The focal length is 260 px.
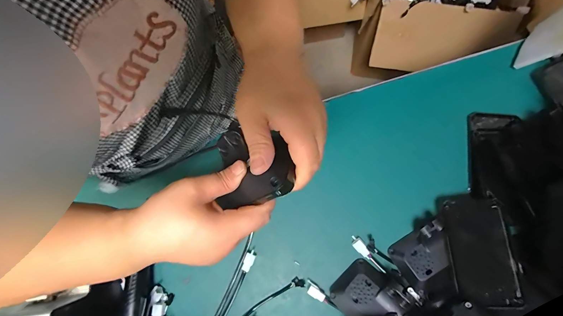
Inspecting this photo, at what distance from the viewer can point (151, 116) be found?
0.920 ft

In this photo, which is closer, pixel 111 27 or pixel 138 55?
pixel 111 27

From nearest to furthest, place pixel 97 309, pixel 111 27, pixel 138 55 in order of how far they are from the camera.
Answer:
pixel 111 27
pixel 138 55
pixel 97 309

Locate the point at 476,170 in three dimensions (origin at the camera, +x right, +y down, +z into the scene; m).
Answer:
(0.351, 0.022, 0.467)

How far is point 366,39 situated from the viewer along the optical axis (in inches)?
37.57

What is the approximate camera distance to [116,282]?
0.471 meters

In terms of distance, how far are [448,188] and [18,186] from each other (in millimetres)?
617

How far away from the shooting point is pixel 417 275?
1.410ft

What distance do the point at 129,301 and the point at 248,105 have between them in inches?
16.34

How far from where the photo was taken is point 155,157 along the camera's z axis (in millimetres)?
364

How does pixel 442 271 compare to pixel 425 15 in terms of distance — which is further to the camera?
pixel 425 15

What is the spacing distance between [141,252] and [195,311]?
0.316m

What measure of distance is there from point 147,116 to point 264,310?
1.235 feet

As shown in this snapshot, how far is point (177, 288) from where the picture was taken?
1.567 ft

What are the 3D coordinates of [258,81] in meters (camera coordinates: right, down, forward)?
(-0.021, -0.069, 0.239)

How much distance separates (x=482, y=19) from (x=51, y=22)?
1.056m

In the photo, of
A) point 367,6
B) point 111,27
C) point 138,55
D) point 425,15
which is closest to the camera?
point 111,27

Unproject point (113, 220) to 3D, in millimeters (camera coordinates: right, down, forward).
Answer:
(-140, 52, 223)

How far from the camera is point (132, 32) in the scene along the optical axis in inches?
8.10

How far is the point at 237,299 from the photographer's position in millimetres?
461

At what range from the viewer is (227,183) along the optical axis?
248mm

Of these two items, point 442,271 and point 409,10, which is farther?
point 409,10

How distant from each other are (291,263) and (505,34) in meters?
0.948
